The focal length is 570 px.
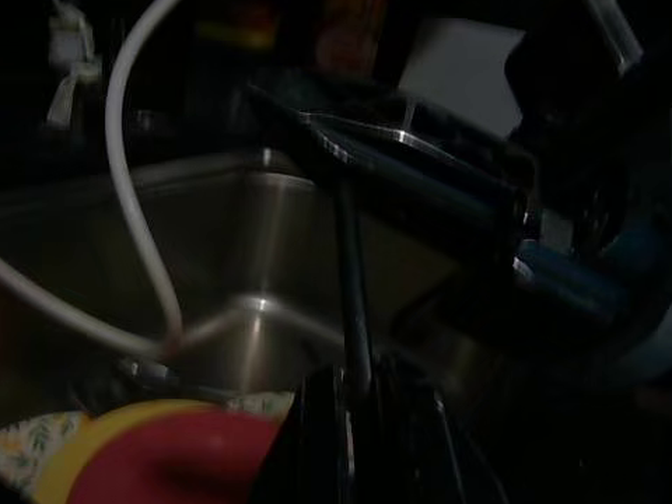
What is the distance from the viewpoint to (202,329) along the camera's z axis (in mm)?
651

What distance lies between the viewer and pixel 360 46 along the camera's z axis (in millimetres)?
745

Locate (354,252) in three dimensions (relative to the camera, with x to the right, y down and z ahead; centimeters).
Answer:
(0.4, 0.0, 11.4)

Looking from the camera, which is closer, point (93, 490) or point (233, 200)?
point (93, 490)

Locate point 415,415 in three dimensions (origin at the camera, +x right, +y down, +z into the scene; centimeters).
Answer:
(1.2, 2.5, 8.7)

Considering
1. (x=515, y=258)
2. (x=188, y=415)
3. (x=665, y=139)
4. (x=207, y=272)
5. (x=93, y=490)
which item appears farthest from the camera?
(x=207, y=272)

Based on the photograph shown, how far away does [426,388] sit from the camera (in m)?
0.094

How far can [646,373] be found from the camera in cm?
15.3

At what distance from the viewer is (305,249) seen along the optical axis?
709 mm

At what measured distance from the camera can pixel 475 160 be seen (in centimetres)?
13.8

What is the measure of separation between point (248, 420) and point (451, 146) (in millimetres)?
451

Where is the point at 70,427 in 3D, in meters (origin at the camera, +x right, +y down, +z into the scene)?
(-0.238, 0.158, 0.492)

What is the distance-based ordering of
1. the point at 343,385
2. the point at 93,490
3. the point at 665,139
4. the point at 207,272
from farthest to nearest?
the point at 207,272 > the point at 93,490 > the point at 665,139 > the point at 343,385

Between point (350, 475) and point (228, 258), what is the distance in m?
0.622

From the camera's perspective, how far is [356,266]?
0.372 feet

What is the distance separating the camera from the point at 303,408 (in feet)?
0.300

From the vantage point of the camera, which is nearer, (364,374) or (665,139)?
(364,374)

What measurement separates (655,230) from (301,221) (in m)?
0.569

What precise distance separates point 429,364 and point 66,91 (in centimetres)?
47.9

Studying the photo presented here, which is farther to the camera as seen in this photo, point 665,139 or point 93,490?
point 93,490

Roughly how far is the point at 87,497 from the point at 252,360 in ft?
0.908

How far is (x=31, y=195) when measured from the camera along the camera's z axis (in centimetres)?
44.7

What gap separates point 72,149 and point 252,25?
0.278 meters
